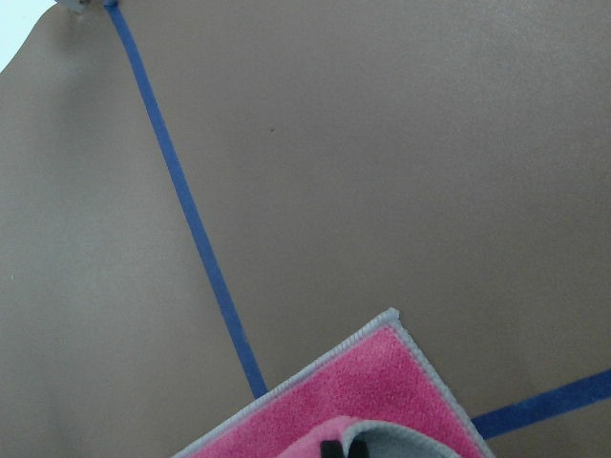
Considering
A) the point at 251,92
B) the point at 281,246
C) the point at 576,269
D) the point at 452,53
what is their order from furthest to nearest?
the point at 251,92 > the point at 281,246 > the point at 452,53 > the point at 576,269

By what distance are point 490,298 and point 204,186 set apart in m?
0.180

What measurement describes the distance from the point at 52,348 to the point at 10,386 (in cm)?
6.1

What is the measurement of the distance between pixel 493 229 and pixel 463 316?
0.043 meters

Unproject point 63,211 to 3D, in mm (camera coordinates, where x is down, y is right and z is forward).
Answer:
(-13, -189, 344)

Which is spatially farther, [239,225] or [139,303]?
[139,303]

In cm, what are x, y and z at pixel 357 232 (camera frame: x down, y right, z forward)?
(0.3, 2.7, 23.4)

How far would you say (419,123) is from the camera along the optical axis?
0.225 metres

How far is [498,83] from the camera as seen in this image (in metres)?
0.209

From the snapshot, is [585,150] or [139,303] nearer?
[585,150]

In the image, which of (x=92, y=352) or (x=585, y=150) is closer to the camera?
(x=585, y=150)

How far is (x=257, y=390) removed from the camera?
25.1cm

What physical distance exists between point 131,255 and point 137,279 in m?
0.018

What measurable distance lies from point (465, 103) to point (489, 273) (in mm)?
83

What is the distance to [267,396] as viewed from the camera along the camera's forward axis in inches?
9.71

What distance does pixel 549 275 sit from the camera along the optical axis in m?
0.192

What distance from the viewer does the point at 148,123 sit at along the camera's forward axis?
12.25 inches

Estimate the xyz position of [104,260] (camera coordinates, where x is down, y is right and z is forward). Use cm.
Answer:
(2.4, -14.5, 31.8)

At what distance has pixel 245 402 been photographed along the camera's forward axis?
0.254 meters

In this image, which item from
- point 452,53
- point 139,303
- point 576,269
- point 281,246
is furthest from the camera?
point 139,303

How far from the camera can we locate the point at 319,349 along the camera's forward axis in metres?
0.237

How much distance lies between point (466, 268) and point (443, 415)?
0.227 ft

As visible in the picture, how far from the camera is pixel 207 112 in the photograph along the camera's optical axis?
0.944 ft
